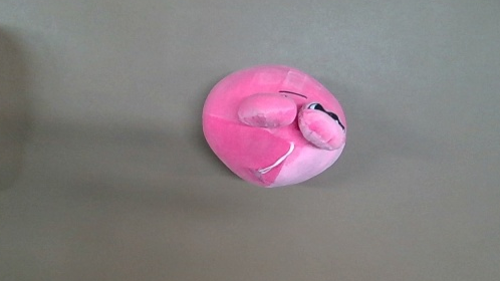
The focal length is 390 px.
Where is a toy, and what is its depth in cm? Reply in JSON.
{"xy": [274, 124], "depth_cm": 39.7}
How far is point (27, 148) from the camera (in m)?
0.603
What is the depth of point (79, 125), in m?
0.591
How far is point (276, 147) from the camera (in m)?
0.439
